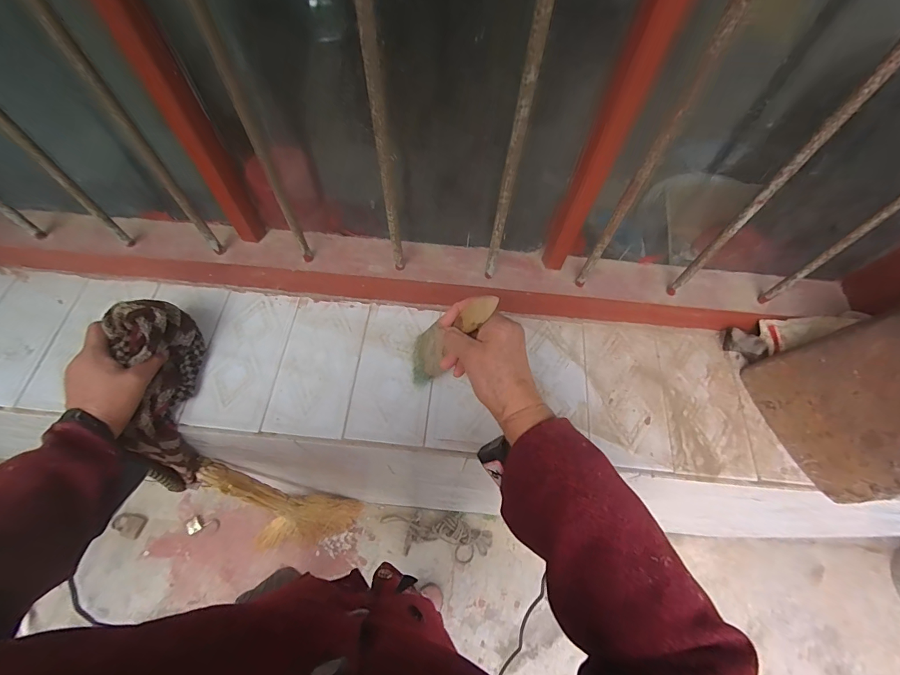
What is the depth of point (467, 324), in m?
0.407
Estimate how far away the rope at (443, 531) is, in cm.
126.3
